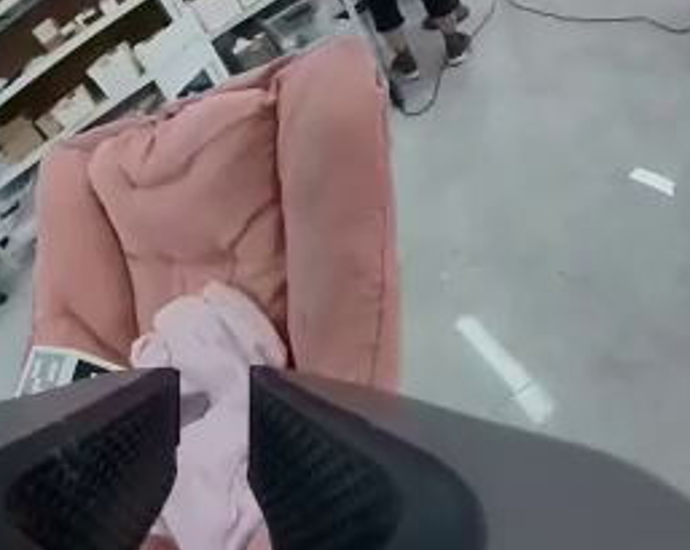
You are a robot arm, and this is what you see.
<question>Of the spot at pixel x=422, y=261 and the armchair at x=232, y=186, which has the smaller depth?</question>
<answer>the armchair at x=232, y=186</answer>
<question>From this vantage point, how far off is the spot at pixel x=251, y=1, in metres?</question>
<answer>2.04 metres</answer>
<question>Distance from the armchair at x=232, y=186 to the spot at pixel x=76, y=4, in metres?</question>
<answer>2.82 metres</answer>
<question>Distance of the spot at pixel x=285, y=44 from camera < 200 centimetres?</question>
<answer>no</answer>
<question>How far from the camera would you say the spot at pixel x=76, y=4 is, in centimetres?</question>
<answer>195 centimetres</answer>
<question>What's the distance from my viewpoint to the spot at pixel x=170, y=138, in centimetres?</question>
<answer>48 centimetres</answer>
